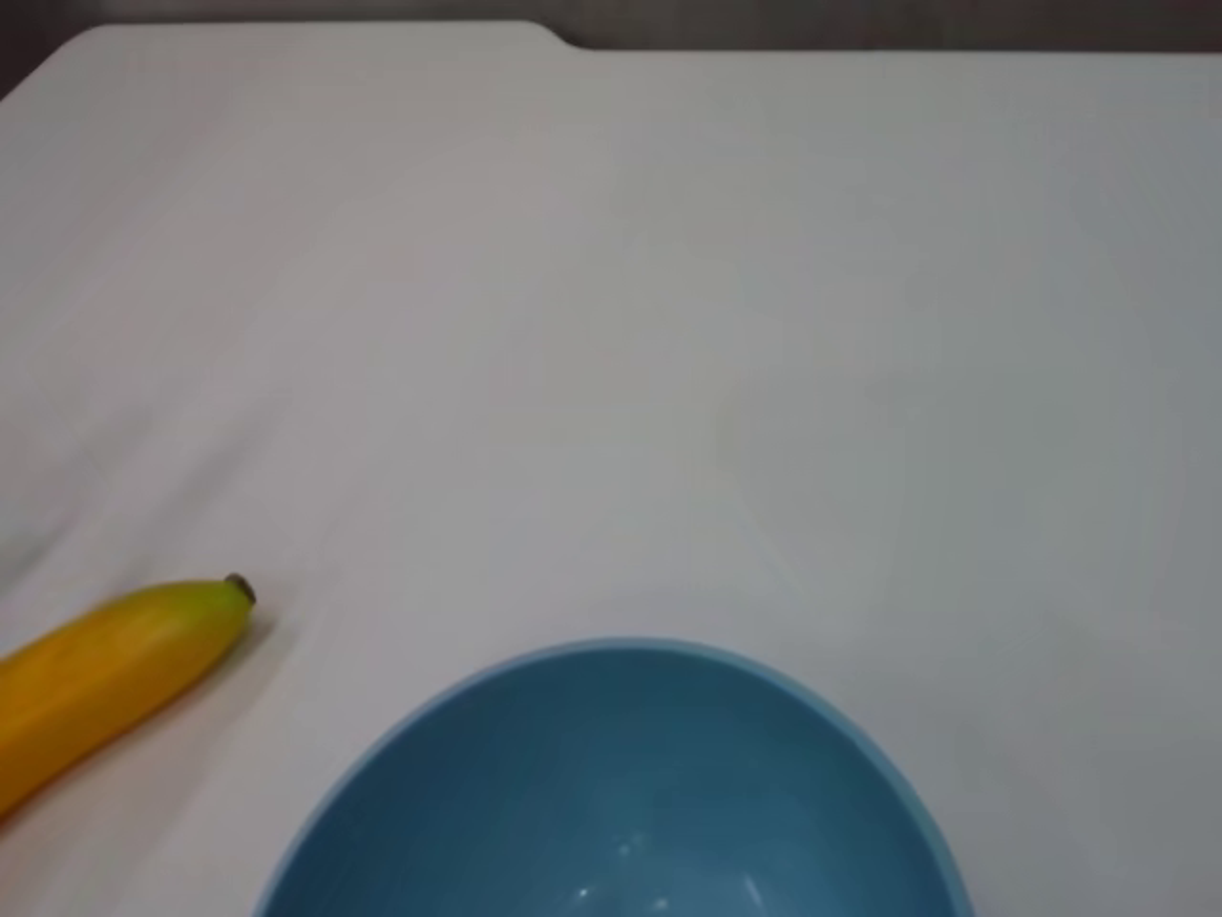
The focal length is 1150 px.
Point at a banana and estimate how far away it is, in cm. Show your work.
Position in the image: (117, 663)
Opposite edges: (70, 623), (138, 720)
Size in pixels = √((138 - 70)² + (720 - 623)²) = 118 px
Physical size ≈ 4.3 cm
Depth = focal length × physical size / size in pixels = 1150 × 4.3 / 118 = 41.9 cm
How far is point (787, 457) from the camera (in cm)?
41.5
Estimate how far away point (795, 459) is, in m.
0.413
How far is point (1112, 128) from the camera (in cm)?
47.6
